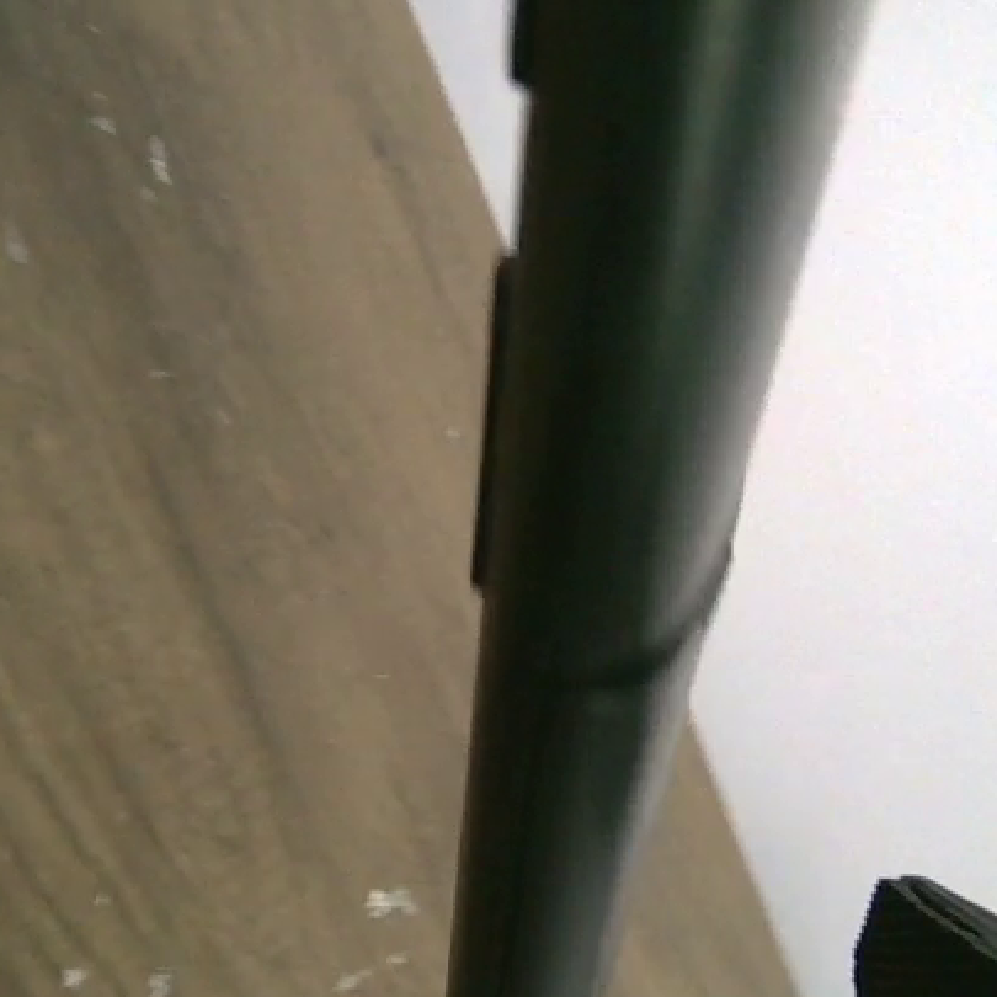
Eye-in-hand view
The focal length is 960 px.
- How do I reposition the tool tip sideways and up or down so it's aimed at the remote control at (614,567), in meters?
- 0.011 metres right and 0.051 metres up, then it's aligned.
